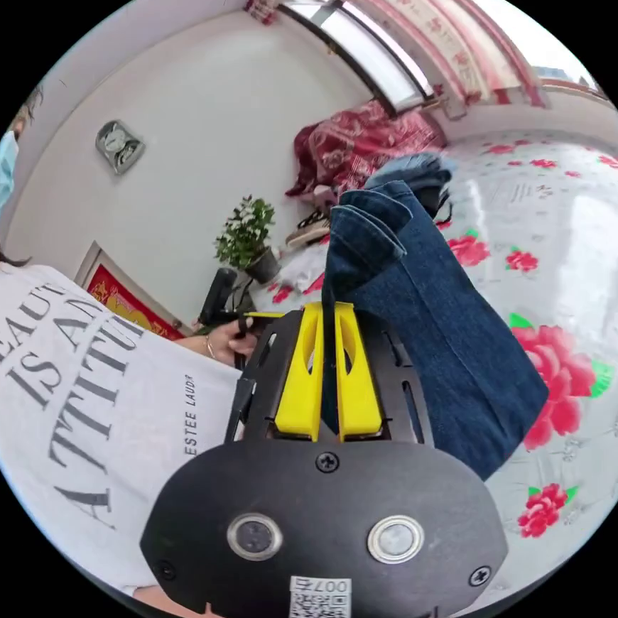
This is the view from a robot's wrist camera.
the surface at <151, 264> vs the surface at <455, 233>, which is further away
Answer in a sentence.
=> The surface at <151, 264> is deeper.
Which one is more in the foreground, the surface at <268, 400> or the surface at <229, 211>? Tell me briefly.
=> The surface at <268, 400>, it seems.
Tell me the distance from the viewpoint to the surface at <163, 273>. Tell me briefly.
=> 4.2 feet from the camera.
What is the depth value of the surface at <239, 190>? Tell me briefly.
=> 4.2 feet or so.
